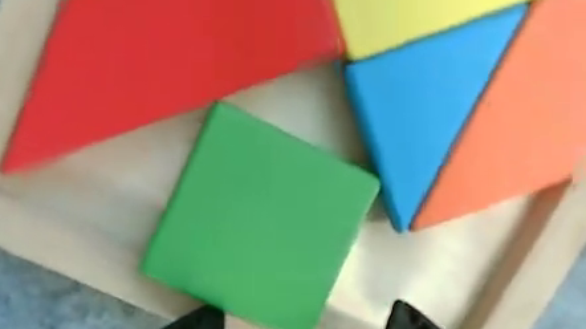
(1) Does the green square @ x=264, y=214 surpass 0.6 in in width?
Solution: yep
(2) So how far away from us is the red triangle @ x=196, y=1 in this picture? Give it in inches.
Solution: 4
